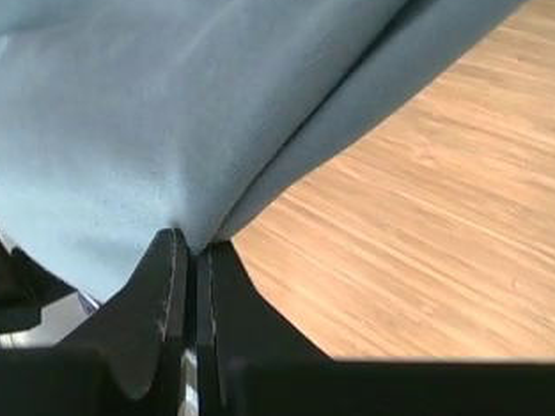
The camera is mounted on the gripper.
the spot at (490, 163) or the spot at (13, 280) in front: the spot at (490, 163)
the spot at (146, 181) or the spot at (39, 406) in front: the spot at (39, 406)
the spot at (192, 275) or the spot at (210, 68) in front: the spot at (192, 275)
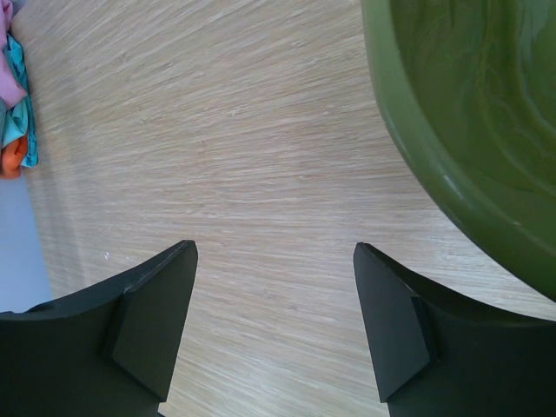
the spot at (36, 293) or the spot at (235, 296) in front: the spot at (235, 296)
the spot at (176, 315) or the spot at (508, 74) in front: the spot at (176, 315)
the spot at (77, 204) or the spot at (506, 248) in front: the spot at (506, 248)
